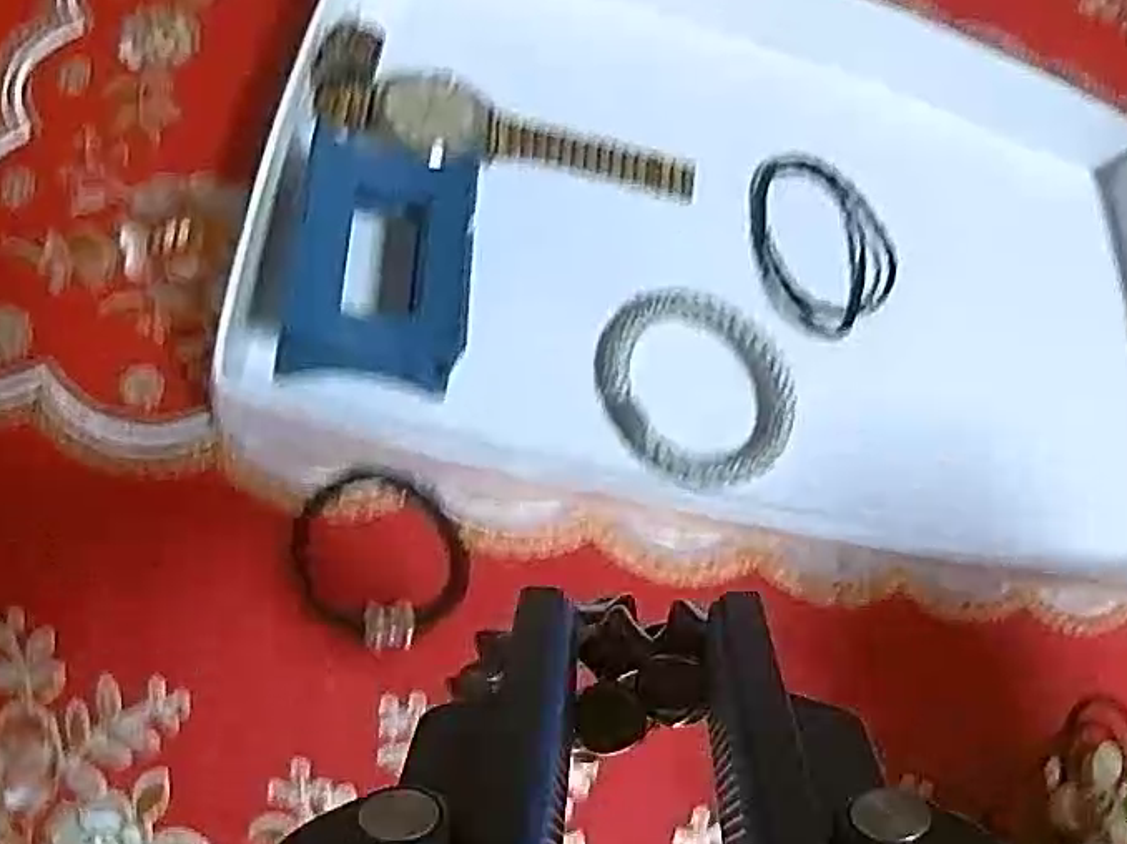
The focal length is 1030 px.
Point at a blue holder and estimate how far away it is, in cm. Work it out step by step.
Position in the image: (356, 176)
Edge pixels: (291, 248), (469, 273)
Span in pixels = √((469 - 291)² + (273 - 248)²) = 180 px
Actual span ≈ 4.6 cm
Depth = focal length · actual span / span in pixels = 1030 · 4.6 / 180 = 26.3 cm
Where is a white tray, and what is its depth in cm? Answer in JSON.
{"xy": [1029, 416], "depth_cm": 34.9}
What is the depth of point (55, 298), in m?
0.250
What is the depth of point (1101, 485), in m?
0.349
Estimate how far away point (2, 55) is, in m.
0.272
